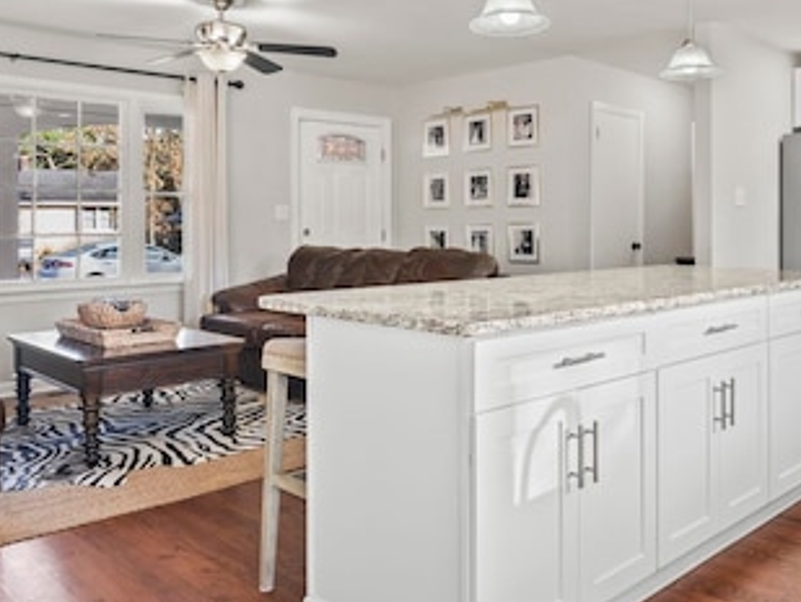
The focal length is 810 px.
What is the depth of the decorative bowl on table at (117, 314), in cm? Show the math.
Opposite edges: (75, 316), (149, 316)
Physical size ≈ 37.8 cm
Size in pixels = 149 - 75 = 74 px
Distance from the camera = focal length × physical size / size in pixels = 810 × 37.8 / 74 = 413.8 cm
